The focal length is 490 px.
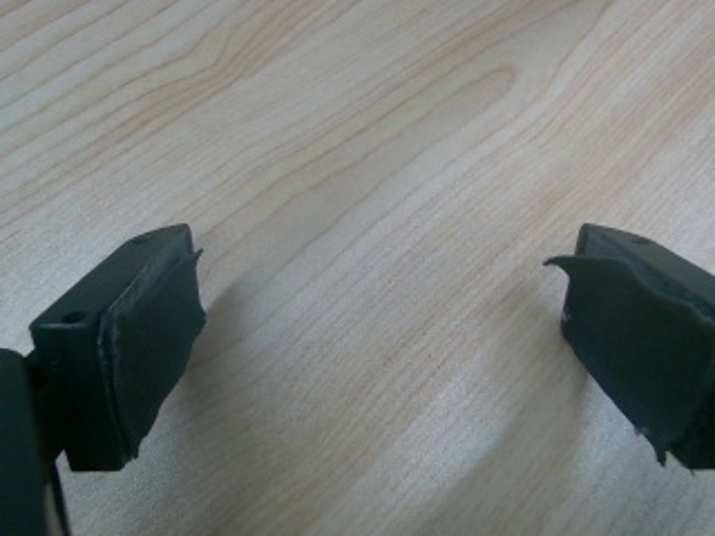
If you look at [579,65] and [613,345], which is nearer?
[613,345]

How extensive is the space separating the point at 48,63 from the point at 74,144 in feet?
0.10

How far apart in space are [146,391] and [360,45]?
112 mm

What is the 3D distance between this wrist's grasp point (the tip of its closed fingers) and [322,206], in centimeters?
2.8

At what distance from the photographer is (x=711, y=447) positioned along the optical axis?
0.219 ft

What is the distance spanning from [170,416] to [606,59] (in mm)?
148

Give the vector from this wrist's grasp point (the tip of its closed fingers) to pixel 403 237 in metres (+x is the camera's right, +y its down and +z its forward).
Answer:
(0.003, -0.015, 0.003)

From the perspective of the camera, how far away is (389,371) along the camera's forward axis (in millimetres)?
105

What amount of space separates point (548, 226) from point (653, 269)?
1.78 inches

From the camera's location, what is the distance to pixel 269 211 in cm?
11.9

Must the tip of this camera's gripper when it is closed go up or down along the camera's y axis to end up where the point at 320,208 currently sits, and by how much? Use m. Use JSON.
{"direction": "up", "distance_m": 0.022}

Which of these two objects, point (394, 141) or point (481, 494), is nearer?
point (481, 494)

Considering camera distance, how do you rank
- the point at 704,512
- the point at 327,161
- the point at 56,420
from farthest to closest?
the point at 327,161, the point at 704,512, the point at 56,420

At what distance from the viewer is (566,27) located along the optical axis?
0.471ft

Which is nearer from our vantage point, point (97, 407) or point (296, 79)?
point (97, 407)

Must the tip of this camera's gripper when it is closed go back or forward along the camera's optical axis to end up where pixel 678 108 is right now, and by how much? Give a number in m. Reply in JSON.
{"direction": "forward", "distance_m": 0.019}

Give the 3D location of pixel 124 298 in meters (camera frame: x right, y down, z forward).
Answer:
(-0.033, 0.004, 0.069)

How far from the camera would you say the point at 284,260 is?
4.49 inches

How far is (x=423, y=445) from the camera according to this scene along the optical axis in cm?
9.9

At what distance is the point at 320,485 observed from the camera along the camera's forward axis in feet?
0.31

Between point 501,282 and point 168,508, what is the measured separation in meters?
0.09

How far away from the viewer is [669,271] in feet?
0.24

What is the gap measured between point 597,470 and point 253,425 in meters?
0.07

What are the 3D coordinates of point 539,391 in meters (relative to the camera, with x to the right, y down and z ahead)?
(0.039, 0.026, 0.103)

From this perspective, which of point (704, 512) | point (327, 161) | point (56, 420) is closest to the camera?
point (56, 420)

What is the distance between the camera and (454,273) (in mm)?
113

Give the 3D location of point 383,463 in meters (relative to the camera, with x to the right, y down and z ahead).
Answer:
(0.005, 0.039, 0.098)
